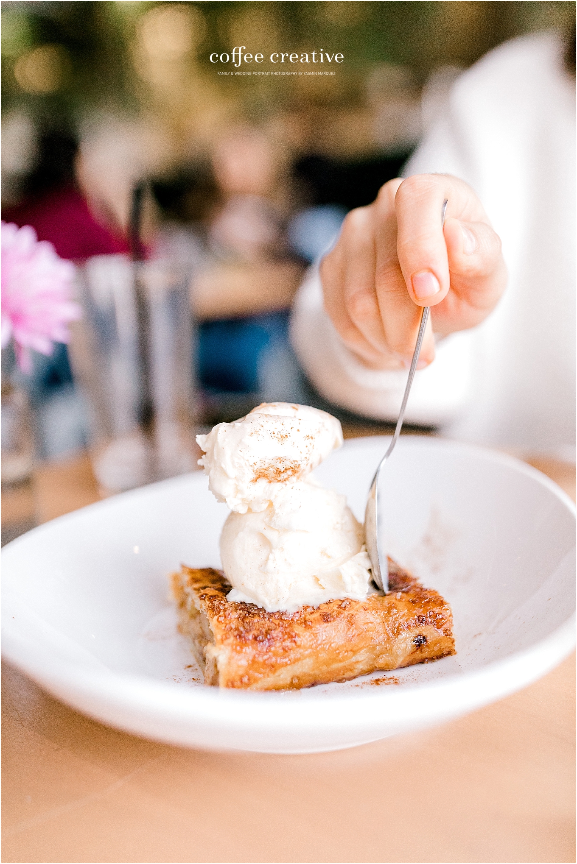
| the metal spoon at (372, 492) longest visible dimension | 14.9 cm |
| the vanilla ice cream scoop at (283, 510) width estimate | 4.6 cm |
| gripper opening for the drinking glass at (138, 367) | 7.0 cm |
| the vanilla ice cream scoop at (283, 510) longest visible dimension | 7.5 cm |
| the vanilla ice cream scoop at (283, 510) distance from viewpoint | 31.7 cm |
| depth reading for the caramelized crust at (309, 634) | 30.8 cm |
